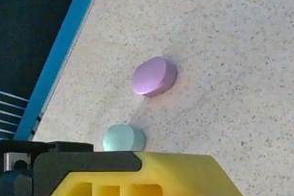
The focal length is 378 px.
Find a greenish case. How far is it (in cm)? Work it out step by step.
Pixel: (123, 138)
Endpoints: (103, 137), (145, 137)
Size in pixels = 145 − 103 = 42 px
True size ≈ 5.7 cm
Distance = focal length × true size / size in pixels = 378 × 5.7 / 42 = 51.3 cm
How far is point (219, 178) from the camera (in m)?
0.118
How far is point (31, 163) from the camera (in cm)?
14.8
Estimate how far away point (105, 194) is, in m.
0.115
